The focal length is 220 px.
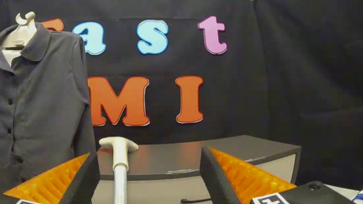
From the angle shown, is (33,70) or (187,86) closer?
(33,70)

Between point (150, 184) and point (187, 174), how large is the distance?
0.295ft

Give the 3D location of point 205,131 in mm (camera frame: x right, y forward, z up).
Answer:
(154, 1393, -221)

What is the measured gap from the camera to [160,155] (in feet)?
2.085

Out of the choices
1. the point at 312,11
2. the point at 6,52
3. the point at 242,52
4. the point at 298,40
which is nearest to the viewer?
the point at 6,52

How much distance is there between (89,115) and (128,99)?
0.689m

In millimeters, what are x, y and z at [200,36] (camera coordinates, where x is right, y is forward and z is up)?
(140, 1393, 495)

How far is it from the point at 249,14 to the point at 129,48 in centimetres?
97.8

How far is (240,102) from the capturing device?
4.717ft

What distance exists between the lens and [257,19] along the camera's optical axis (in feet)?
4.997

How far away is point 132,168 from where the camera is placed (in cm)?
51.5

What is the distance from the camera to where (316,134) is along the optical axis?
3.782ft

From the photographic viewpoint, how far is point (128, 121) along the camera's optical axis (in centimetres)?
128.8

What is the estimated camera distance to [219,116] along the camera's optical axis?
1.410 m

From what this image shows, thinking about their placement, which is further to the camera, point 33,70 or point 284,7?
point 284,7

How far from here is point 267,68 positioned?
4.932 ft

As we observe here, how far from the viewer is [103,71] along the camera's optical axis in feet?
4.086

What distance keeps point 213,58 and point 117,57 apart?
0.635 m

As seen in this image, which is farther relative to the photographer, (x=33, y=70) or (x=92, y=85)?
(x=92, y=85)

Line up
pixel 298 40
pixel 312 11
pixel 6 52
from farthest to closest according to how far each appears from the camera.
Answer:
pixel 298 40, pixel 312 11, pixel 6 52

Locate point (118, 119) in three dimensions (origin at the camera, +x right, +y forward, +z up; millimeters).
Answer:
(-376, 1272, -129)

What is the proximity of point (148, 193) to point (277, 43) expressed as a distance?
143.3cm

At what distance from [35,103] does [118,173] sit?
1.126 feet
